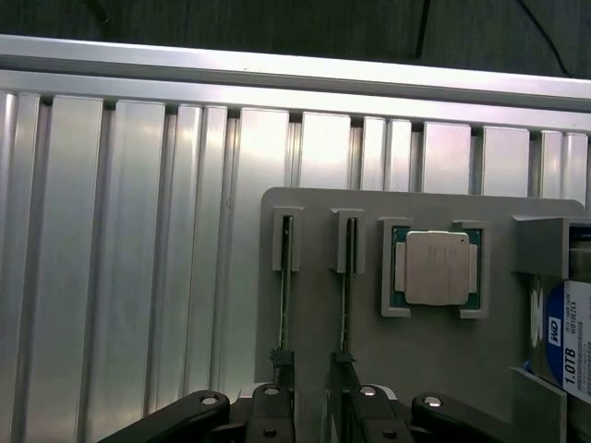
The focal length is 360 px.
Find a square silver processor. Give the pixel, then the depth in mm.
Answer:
(436, 268), 211 mm

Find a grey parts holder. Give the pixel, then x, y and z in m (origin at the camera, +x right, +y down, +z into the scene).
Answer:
[416,360], at (0.074, 0.082, 0.222)

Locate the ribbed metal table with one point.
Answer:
(130, 258)

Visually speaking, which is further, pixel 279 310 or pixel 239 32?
pixel 239 32

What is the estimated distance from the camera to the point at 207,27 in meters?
1.088

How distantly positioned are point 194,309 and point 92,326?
0.066 meters

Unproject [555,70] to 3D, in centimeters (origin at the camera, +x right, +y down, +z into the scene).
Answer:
(82.4, -49.1, 113.6)

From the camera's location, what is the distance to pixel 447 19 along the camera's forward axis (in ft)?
3.703

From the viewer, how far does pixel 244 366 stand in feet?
0.736

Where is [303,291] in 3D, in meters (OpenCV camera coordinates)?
(0.005, 0.040, 0.221)

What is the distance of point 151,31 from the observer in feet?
3.547

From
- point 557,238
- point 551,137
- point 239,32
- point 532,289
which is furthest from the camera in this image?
point 239,32

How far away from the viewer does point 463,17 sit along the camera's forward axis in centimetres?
113.2

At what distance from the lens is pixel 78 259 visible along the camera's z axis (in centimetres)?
22.7

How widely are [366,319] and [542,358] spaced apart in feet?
0.337

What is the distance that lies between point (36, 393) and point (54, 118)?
0.569ft

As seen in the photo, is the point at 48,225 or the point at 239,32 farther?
the point at 239,32

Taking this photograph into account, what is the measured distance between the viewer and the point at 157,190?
232mm

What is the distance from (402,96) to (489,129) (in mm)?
62

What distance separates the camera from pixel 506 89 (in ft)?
0.787

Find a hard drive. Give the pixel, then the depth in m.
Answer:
[565, 345], 0.192 m
